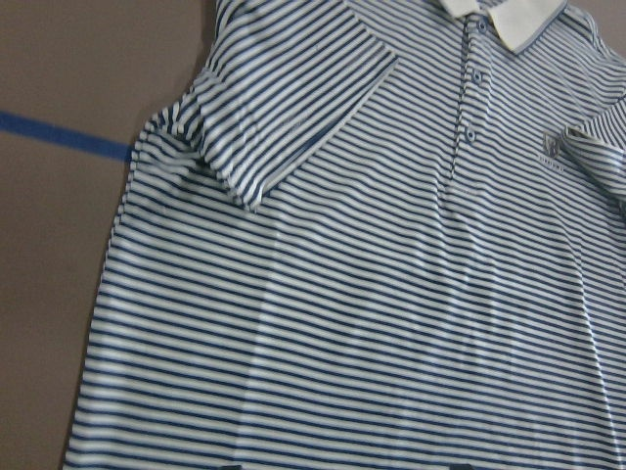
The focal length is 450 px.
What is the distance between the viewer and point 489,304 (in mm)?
331

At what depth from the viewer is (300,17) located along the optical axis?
29.4 cm

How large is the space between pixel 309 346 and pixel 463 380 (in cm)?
11.8

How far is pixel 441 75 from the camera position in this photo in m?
0.345

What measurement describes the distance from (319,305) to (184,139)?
0.123 metres

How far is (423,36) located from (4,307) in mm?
321

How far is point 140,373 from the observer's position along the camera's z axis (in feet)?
0.755

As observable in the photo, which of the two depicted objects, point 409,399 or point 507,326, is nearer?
point 409,399

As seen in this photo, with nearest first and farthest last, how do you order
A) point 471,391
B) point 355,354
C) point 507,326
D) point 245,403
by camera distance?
point 245,403 < point 355,354 < point 471,391 < point 507,326

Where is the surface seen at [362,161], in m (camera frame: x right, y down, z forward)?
(0.033, -0.051, 0.304)

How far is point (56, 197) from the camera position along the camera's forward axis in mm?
227

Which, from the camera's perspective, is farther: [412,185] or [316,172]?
[412,185]

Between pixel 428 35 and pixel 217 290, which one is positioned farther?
pixel 428 35

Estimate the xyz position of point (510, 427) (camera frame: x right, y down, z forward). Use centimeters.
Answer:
(14.0, 13.5, 32.4)

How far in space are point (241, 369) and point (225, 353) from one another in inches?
0.49

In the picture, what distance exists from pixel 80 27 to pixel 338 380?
245mm

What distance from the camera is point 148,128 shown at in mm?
246

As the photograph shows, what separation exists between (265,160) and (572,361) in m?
0.292

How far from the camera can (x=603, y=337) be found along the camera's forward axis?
0.383 meters

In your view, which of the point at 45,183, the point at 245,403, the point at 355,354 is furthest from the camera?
the point at 355,354

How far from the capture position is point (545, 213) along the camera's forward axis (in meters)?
0.371

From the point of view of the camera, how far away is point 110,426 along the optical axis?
0.726ft

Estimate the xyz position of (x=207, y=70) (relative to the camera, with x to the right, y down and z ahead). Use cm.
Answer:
(-6.1, -9.7, 26.4)
